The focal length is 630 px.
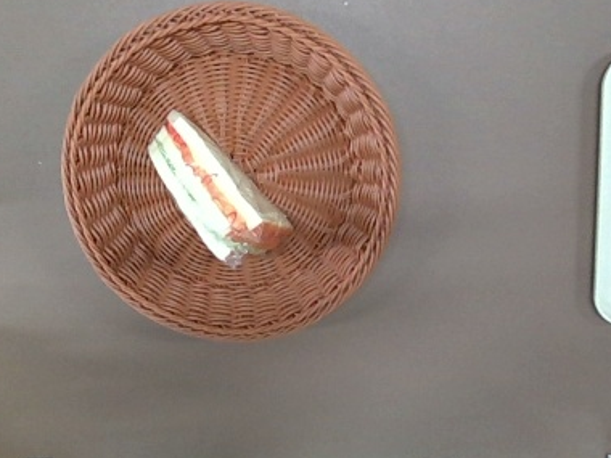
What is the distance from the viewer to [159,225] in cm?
59.2

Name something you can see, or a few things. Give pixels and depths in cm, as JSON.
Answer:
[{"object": "sandwich", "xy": [217, 192], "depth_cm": 49.9}, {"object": "basket", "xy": [118, 222], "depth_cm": 58.0}]

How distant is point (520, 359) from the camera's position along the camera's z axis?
0.64 meters

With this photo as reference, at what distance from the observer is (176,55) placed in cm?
54.8

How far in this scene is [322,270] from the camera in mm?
588

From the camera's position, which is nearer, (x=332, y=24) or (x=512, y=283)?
(x=332, y=24)

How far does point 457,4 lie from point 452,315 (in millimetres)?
293

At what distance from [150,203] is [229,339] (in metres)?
0.15

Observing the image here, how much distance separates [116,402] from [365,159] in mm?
361

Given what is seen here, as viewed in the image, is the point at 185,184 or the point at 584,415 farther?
the point at 584,415

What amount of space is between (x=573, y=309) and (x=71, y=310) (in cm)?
50.6

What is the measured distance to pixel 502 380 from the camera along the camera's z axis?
64.5 cm

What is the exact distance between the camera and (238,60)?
0.56 metres

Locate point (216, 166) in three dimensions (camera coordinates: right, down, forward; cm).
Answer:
(-7.3, -5.0, 50.8)

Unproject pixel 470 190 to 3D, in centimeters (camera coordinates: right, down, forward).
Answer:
(15.7, -3.6, 60.2)

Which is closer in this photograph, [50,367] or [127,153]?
[127,153]

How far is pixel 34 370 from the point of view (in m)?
0.63

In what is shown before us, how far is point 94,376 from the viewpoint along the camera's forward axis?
63.6cm
